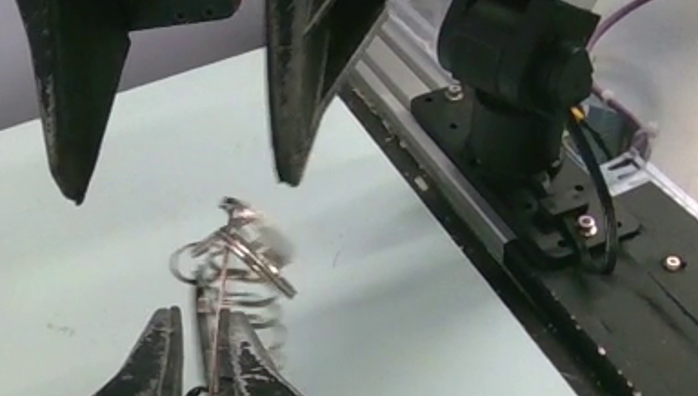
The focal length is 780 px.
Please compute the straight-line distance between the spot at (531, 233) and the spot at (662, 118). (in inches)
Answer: 7 inches
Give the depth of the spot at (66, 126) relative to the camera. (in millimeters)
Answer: 204 millimeters
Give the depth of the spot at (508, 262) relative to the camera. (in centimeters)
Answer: 56 centimeters
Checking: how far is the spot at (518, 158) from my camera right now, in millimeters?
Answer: 569 millimeters
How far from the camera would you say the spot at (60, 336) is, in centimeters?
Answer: 51 centimeters
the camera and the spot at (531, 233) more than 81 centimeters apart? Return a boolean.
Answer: false
